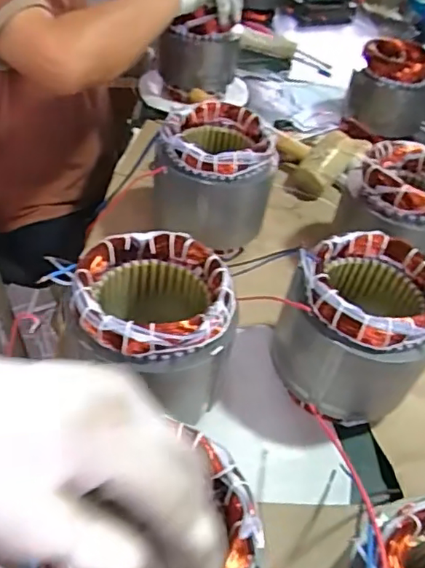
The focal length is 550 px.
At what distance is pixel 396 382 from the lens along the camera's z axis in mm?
546

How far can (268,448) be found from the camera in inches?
22.10

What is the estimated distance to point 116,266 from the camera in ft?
1.750

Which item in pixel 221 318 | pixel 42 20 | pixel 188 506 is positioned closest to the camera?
pixel 188 506

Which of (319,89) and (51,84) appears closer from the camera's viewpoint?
(51,84)

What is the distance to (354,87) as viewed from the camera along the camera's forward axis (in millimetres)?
1119

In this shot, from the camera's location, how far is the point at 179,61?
107.6 centimetres

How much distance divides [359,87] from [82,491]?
109.1 cm

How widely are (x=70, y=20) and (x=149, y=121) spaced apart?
0.866 ft

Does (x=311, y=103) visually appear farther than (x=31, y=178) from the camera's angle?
Yes

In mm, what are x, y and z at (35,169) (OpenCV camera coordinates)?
(-357, -230, 1107)

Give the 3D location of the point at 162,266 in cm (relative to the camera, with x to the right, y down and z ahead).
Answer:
(-5.0, -1.7, 54.6)

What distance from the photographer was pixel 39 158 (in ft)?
3.600

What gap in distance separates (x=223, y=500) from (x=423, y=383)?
363 mm

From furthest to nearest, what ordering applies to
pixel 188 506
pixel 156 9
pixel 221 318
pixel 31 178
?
1. pixel 31 178
2. pixel 156 9
3. pixel 221 318
4. pixel 188 506

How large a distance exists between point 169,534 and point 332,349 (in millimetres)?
350

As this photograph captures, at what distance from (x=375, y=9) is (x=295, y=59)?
26.95 inches

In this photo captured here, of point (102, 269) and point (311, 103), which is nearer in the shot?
point (102, 269)

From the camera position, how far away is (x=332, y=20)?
168.3cm

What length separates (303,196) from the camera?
93.3cm

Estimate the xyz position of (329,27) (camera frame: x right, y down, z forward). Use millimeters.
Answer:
(353, -776, 1690)

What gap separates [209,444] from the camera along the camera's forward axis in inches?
14.87

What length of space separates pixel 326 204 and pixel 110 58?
398 mm
